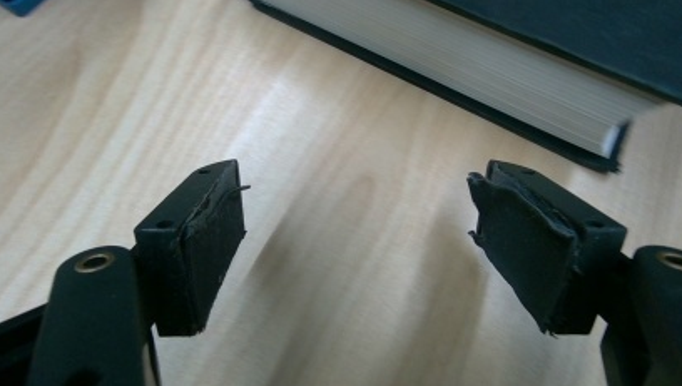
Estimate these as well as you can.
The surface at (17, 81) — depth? Roughly 13.8 centimetres from the viewpoint.
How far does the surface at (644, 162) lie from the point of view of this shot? Looks like 11.9 centimetres.
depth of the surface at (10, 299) It's about 10.9 centimetres away.
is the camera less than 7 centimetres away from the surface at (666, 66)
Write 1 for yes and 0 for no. 0
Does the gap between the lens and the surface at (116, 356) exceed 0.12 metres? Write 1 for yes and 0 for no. 0
